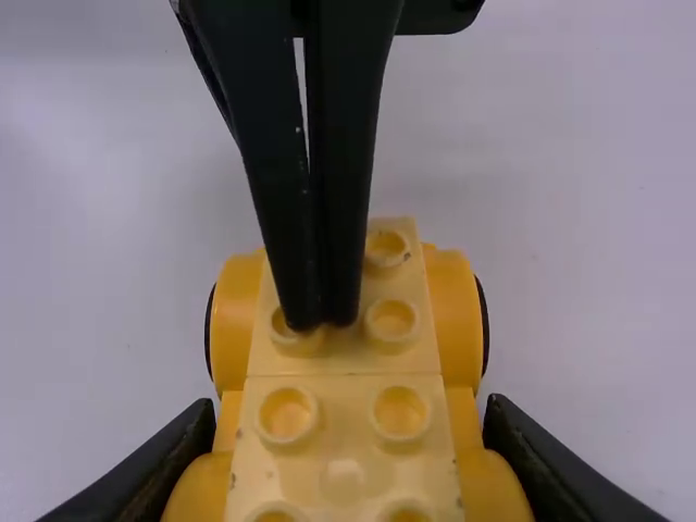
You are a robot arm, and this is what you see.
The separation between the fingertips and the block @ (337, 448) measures 3.4 cm.
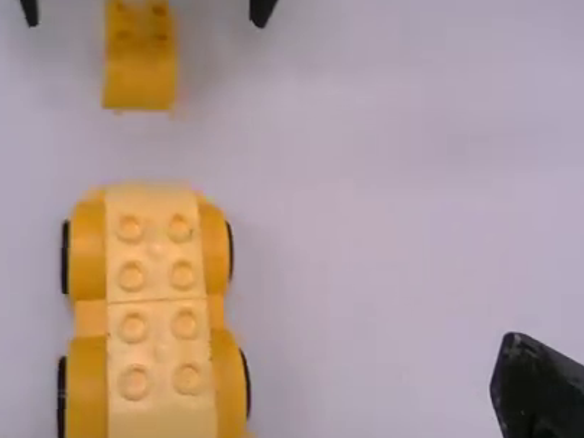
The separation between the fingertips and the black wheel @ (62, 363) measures 9.8 cm.
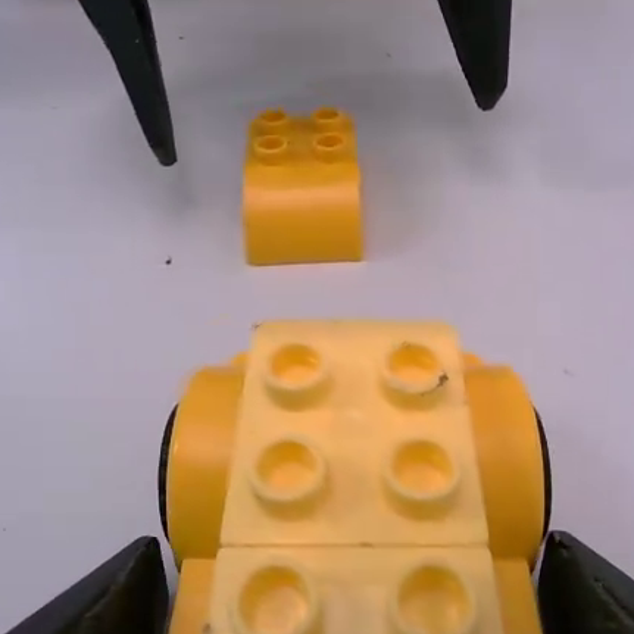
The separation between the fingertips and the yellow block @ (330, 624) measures 3.2 cm.
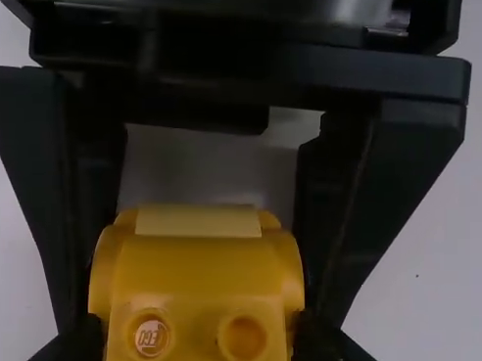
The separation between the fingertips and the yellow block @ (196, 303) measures 1.9 cm.
